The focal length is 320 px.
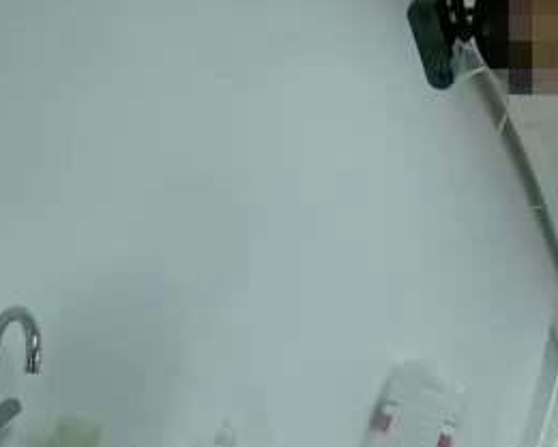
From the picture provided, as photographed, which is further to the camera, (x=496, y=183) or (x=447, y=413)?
(x=496, y=183)

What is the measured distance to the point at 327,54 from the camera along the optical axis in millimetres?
1023

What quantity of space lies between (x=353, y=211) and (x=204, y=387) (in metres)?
0.640

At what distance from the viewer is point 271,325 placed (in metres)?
0.785

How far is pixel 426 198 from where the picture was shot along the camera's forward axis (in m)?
1.187

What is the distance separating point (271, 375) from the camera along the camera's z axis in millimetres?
758

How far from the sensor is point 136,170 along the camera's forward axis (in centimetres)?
69.5

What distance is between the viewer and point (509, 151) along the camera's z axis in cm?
170.7

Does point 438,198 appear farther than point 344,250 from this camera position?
Yes

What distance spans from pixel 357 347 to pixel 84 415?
731 millimetres

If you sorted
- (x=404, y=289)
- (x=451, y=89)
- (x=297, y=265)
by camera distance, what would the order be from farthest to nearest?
(x=451, y=89)
(x=404, y=289)
(x=297, y=265)

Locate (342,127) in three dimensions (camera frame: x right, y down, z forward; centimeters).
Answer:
(17.9, -29.3, 101.0)

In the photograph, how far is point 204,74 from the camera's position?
80.9 cm

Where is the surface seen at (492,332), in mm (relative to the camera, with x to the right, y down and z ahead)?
(1114, 514, 1392)

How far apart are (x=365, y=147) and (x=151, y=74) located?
2.074 feet

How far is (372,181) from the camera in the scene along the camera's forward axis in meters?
1.045

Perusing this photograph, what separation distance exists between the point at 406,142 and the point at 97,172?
969 millimetres

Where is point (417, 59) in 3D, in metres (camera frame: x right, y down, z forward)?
(0.517, -0.708, 1.287)

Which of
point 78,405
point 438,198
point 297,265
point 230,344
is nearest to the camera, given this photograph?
point 78,405

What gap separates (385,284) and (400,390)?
0.355 metres

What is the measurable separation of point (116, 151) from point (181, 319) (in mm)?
362

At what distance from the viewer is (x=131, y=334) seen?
24.72 inches

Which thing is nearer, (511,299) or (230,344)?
(230,344)
